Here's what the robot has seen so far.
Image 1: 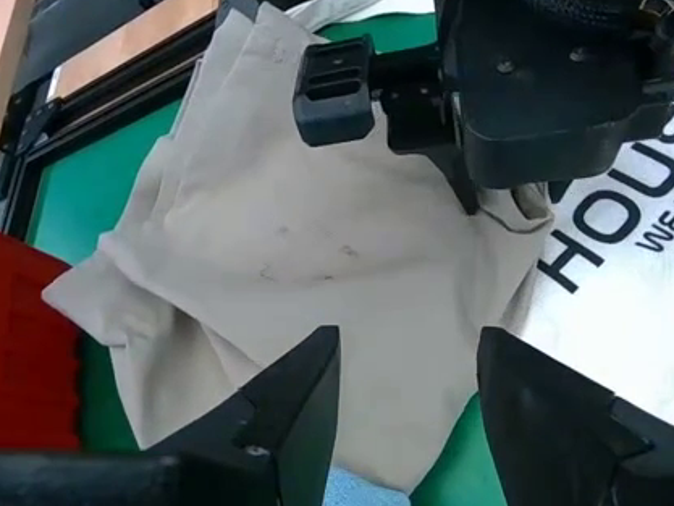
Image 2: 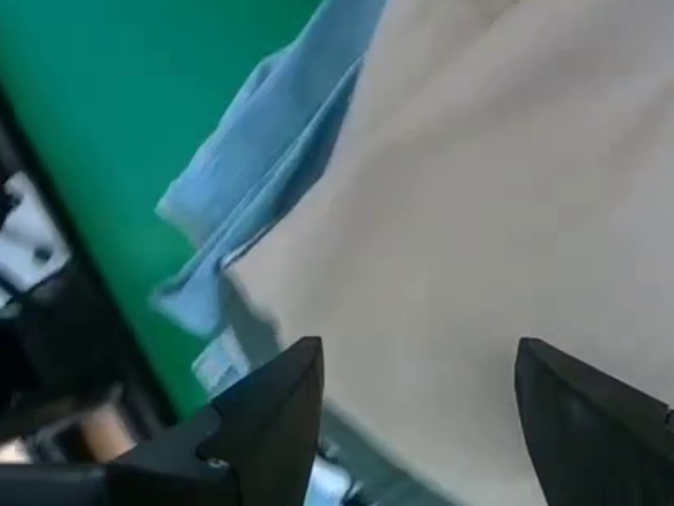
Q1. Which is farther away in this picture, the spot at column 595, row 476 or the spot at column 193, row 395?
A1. the spot at column 193, row 395

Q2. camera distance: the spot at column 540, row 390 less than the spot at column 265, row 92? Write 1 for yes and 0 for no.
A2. 1

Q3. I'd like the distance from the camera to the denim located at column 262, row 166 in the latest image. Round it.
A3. 25 centimetres

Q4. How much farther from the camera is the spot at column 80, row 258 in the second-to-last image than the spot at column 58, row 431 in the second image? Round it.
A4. 25 centimetres

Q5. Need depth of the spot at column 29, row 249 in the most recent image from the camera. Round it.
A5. 26 centimetres

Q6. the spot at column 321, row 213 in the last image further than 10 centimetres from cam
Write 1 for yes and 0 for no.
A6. 1

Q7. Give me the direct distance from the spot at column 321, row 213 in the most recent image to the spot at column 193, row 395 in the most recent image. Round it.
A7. 12 centimetres

